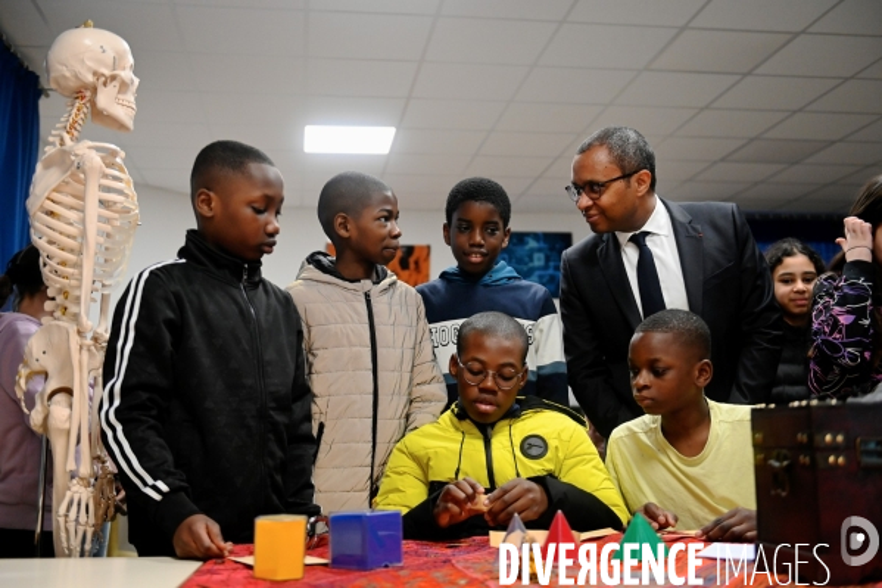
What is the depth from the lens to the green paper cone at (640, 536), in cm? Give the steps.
Edge pixels: (614, 553), (667, 553)
Actual span across the line of sight ~ 7.8 cm
Apparent span = 667 - 614 = 53 px
Focal length ~ 770 px
Distance = focal length * actual span / apparent span = 770 * 7.8 / 53 = 113.3 cm
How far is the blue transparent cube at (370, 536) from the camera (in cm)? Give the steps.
Edge pixels: (329, 540), (402, 540)
Actual span across the line of sight ~ 10.8 cm
Apparent span = 402 - 329 = 73 px
Distance = focal length * actual span / apparent span = 770 * 10.8 / 73 = 113.9 cm
